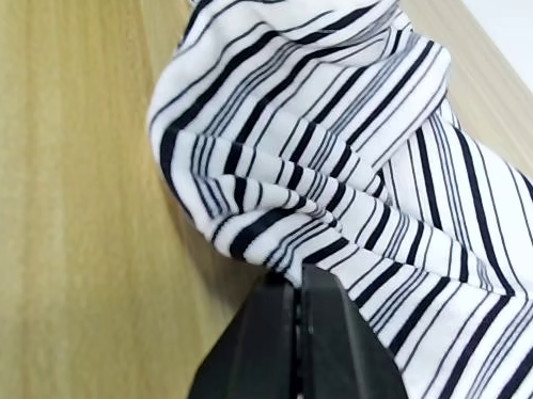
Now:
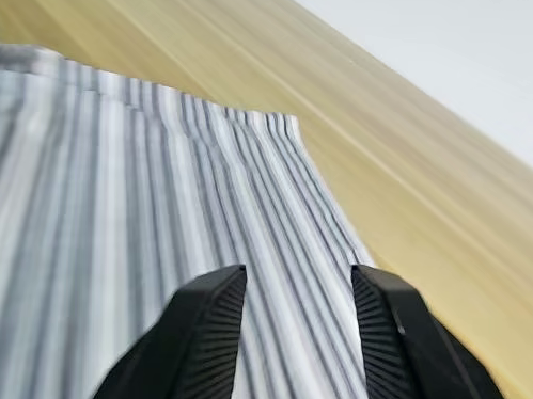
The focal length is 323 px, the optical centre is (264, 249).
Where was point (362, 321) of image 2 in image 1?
on the gripper
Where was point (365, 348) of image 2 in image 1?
on the gripper
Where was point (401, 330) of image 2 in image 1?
on the gripper
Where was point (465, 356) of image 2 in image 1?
on the gripper
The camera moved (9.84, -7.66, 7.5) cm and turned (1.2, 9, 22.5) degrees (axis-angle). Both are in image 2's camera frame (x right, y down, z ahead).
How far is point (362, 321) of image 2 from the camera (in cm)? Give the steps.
In image 1: it moves with the camera, so can't triangulate
Estimated depth: about 9.0 cm
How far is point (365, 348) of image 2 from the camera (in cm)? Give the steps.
In image 1: it moves with the camera, so can't triangulate
Estimated depth: about 8.6 cm
